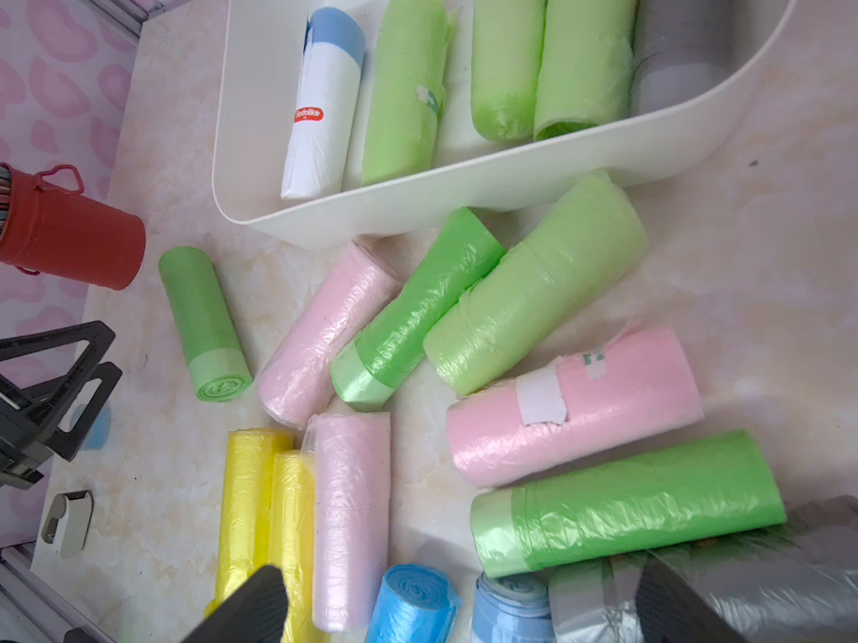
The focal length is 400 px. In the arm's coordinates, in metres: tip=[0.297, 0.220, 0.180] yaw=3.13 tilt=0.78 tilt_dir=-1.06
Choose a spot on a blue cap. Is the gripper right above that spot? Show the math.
Blue cap: pixel (333, 28)
Going straight down, the gripper lands at: (564, 510)
Gap right in the picture ≈ -0.159 m
Gap up in the picture ≈ 0.328 m
Picture right, in the arm's axes = (cos(yaw), sin(yaw)) = (cos(3.13), sin(3.13)) = (-1.000, 0.012)
Picture up, in the arm's axes = (-sin(yaw), cos(yaw)) = (-0.012, -1.000)
Move = gap right · picture right + gap up · picture up = -0.159 · (-1.000, 0.012) + 0.328 · (-0.012, -1.000) = (0.155, -0.330) m
New position = tip + move = (0.297, 0.220) + (0.155, -0.330) = (0.452, -0.110) m
Length of the move = √(0.155² + (-0.330)²) = 0.365 m
Lined up (within 0.02 m)? 0.365 ≥ 0.02, so no
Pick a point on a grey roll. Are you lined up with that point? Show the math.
Grey roll: pixel (811, 583)
Going straight down, the gripper lands at: (564, 510)
Gap right in the picture ≈ 0.098 m
Gap up in the picture ≈ -0.019 m
Picture right, in the arm's axes = (cos(yaw), sin(yaw)) = (cos(3.13), sin(3.13)) = (-1.000, 0.012)
Picture up, in the arm's axes = (-sin(yaw), cos(yaw)) = (-0.012, -1.000)
Move = gap right · picture right + gap up · picture up = 0.098 · (-1.000, 0.012) + (-0.019) · (-0.012, -1.000) = (-0.098, 0.020) m
New position = tip + move = (0.297, 0.220) + (-0.098, 0.020) = (0.199, 0.240) m
Length of the move = √((-0.098)² + 0.020²) = 0.100 m
Lined up (within 0.02 m)? 0.100 ≥ 0.02, so no
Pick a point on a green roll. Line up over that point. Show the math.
Green roll: pixel (695, 490)
Going straight down, the gripper lands at: (564, 510)
Gap right in the picture ≈ 0.060 m
Gap up in the picture ≈ 0.013 m
Picture right, in the arm's axes = (cos(yaw), sin(yaw)) = (cos(3.13), sin(3.13)) = (-1.000, 0.012)
Picture up, in the arm's axes = (-sin(yaw), cos(yaw)) = (-0.012, -1.000)
Move = gap right · picture right + gap up · picture up = 0.060 · (-1.000, 0.012) + 0.013 · (-0.012, -1.000) = (-0.060, -0.012) m
New position = tip + move = (0.297, 0.220) + (-0.060, -0.012) = (0.237, 0.208) m
Length of the move = √((-0.060)² + (-0.012)²) = 0.061 m
Lined up before the move (within 0.02 m)? 0.061 ≥ 0.02, so no
